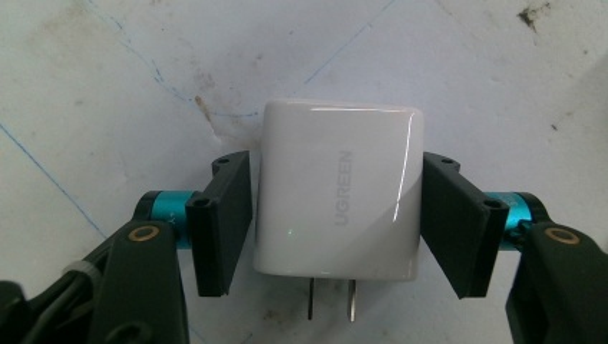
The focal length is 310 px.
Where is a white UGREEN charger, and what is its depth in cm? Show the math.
Position in the image: (339, 230)
Endpoints: (334, 277), (345, 104)
Size in the image = sqrt((345 - 334)^2 + (277 - 104)^2) = 173 px
True size ≈ 4.5 cm
Distance = focal length * true size / size in the image = 310 * 4.5 / 173 = 8.1 cm
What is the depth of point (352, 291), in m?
0.11
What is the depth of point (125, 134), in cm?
11.2
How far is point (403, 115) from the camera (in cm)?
8.2
